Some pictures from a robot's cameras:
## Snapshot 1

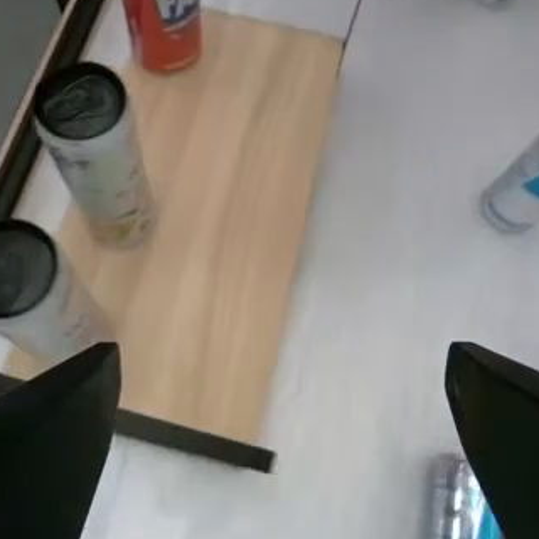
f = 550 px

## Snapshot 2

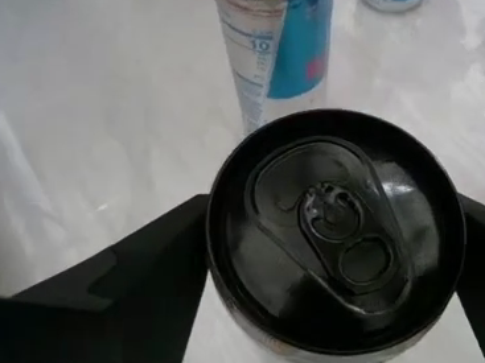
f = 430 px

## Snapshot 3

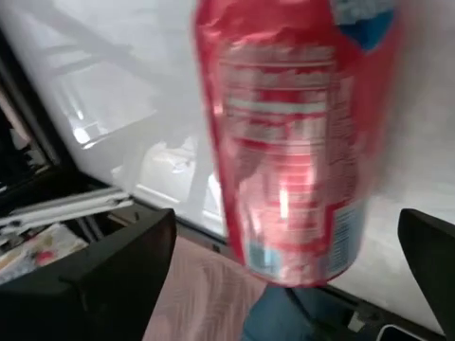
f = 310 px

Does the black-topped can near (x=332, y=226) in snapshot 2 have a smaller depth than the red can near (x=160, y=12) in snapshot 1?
Yes.

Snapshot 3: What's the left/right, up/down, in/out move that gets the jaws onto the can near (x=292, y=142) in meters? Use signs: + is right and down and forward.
(-0.002, -0.033, -0.012)

